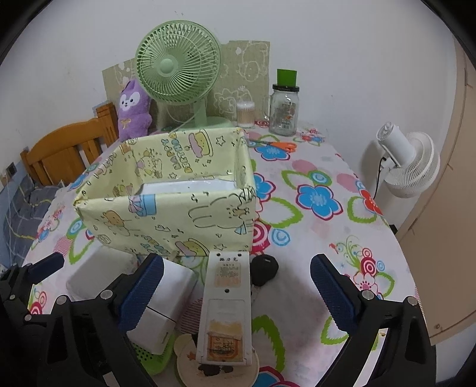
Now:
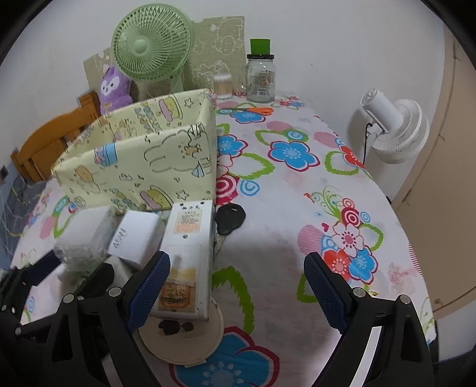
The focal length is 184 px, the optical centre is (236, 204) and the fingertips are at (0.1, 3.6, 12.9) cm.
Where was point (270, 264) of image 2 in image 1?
[300, 313]
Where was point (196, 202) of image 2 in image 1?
[233, 254]
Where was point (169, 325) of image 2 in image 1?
[211, 368]
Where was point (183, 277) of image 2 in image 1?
[229, 330]
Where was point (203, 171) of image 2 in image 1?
[246, 229]
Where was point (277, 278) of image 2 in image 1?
[306, 325]
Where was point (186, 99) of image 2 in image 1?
[218, 137]
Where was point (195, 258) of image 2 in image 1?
[239, 313]
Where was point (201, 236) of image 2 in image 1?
[242, 291]
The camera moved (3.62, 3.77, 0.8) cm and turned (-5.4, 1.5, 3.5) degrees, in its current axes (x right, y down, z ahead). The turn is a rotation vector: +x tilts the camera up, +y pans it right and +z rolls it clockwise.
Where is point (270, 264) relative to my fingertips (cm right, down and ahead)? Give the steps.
Match in image 1: (300, 313)
Lens distortion: too large to triangulate
Depth ≈ 15.9 cm
Right of the camera ≈ 3.1 cm
Down from the camera ≈ 5.5 cm
From the fingertips = (right, down, depth) − fingertips = (3.1, 5.5, 15.9) − (0.1, 3.6, 12.9) = (3.0, 1.9, 3.0) cm
Between the fingers? no
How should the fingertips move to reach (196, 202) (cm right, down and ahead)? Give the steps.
Match in image 1: (233, 254)
Lens distortion: small
Corrected for the turn = (233, 254) rotated by (5.4, -1.5, -3.5) degrees = (231, 236)
Parallax in x = 231 − 196 = 35 px
Pixels from centre = 231 − 236 = -5 px
Depth = (focal length × move right − pixels from centre × move ahead) ÷ parallax = (184 × 3.62 − (-5) × 0.8) ÷ 35 = (666.08 − (-4)) ÷ 35 = 670.08 ÷ 35 = 19.1 cm
Right of the camera = (x − centre x) × depth ÷ focal length = (196 − 236) × 19.1 ÷ 184 = -4.2 cm
Down from the camera = (y − centre y) × depth ÷ focal length = (202 − 204) × 19.1 ÷ 184 = -0.2 cm
From the fingertips = (right, down, depth) − fingertips = (-4.2, -0.2, 19.1) − (0.1, 3.6, 12.9) = (-4.3, -3.8, 6.2) cm
Between the fingers? no
